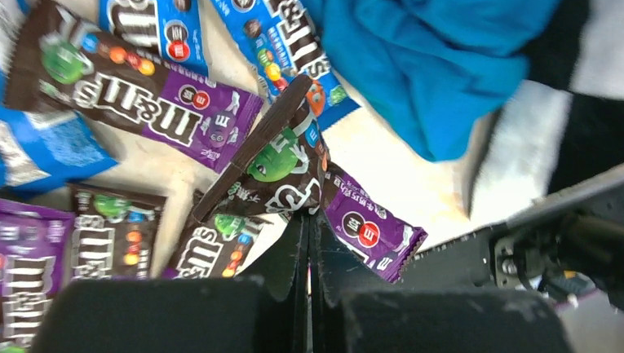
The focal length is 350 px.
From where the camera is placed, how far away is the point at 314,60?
238mm

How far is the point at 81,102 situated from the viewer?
0.199m

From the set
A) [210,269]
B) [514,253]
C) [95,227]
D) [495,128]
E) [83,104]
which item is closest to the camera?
[83,104]

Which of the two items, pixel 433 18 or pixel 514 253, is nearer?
pixel 433 18

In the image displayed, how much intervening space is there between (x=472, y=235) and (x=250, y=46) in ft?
0.920

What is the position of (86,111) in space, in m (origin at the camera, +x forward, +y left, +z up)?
(0.204, 0.133, 0.038)

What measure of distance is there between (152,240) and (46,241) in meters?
0.063

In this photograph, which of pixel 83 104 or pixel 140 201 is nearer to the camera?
pixel 83 104

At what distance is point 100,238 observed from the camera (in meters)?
0.237

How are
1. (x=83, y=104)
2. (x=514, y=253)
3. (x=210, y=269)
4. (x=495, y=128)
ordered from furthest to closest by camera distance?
(x=514, y=253) > (x=495, y=128) > (x=210, y=269) > (x=83, y=104)

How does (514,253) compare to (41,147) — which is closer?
(41,147)

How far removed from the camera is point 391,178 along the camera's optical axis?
0.309 meters

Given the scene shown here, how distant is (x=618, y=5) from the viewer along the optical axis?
20.7cm

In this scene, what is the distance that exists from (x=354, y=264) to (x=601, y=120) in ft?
0.782

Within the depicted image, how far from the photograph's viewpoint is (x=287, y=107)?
0.410 feet

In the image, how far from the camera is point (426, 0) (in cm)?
20.9

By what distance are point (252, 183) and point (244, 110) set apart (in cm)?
13.4

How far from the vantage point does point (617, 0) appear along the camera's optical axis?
0.208 meters

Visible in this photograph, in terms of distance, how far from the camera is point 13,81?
18.4cm

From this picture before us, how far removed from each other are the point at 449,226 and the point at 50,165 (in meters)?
0.327

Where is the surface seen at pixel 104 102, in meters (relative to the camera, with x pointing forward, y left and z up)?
(0.205, 0.122, 0.044)

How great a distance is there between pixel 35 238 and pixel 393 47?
0.265 meters

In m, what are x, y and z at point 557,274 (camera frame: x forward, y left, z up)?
(0.389, -0.272, -0.108)
